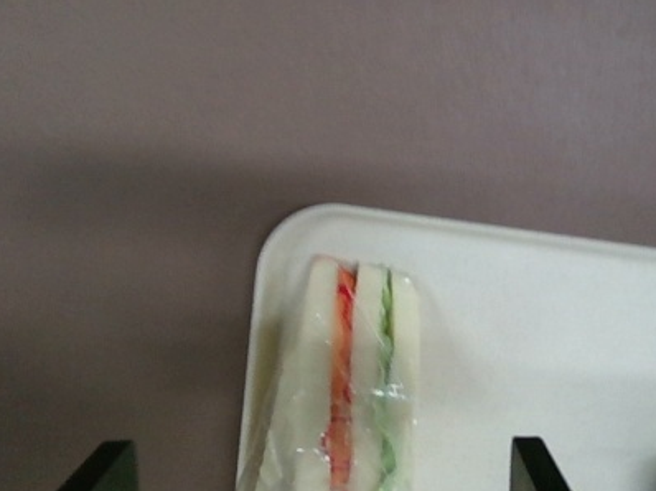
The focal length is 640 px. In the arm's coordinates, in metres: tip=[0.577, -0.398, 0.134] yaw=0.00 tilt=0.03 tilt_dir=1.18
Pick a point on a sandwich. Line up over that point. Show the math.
Sandwich: at (345, 447)
Where the gripper would land: (375, 313)
Gap right in the image ≈ -0.012 m
Gap up in the image ≈ -0.045 m
Image right, in the arm's axes = (cos(yaw), sin(yaw)) = (cos(0.00), sin(0.00)) = (1.000, 0.000)
Image up, in the arm's axes = (-sin(yaw), cos(yaw)) = (0.000, 1.000)
Move = gap right · image right + gap up · image up = -0.012 · (1.000, 0.000) + (-0.045) · (0.000, 1.000) = (-0.012, -0.045) m
Goal = tip + move = (0.577, -0.398) + (-0.012, -0.045) = (0.565, -0.443) m
Length of the move = √((-0.012)² + (-0.045)²) = 0.047 m
Lined up before moving (within 0.02 m)? 0.047 ≥ 0.02, so no
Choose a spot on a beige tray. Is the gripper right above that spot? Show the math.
Beige tray: at (617, 332)
Where the gripper would land: (375, 313)
Gap right in the image ≈ 0.113 m
Gap up in the image ≈ -0.012 m
Image right, in the arm's axes = (cos(yaw), sin(yaw)) = (cos(0.00), sin(0.00)) = (1.000, 0.000)
Image up, in the arm's axes = (-sin(yaw), cos(yaw)) = (0.000, 1.000)
Move = gap right · image right + gap up · image up = 0.113 · (1.000, 0.000) + (-0.012) · (0.000, 1.000) = (0.113, -0.012) m
Goal = tip + move = (0.577, -0.398) + (0.113, -0.012) = (0.690, -0.410) m
Length of the move = √(0.113² + (-0.012)²) = 0.114 m
Lined up (within 0.02 m)? 0.114 ≥ 0.02, so no
